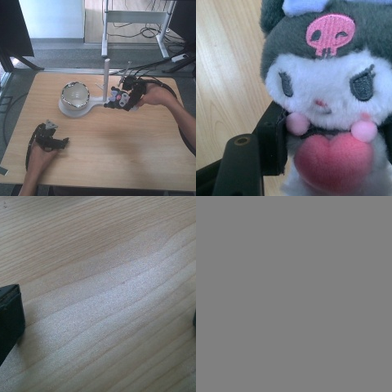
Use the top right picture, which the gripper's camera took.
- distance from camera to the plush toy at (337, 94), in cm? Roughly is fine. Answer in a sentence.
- Measured from the camera, the plush toy at (337, 94) is 7 cm away.
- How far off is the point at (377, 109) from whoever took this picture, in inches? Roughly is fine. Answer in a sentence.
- The z-distance from the camera to the point at (377, 109) is 3 in.
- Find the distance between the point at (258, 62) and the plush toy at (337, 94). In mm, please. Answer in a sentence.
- The vector from the point at (258, 62) to the plush toy at (337, 94) has a length of 217 mm.
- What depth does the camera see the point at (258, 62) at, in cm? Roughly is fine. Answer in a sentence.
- The camera sees the point at (258, 62) at a depth of 27 cm.
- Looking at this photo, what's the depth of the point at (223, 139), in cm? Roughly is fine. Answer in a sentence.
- From the viewpoint of this photo, the point at (223, 139) is 29 cm away.
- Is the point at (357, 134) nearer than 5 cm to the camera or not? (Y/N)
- N
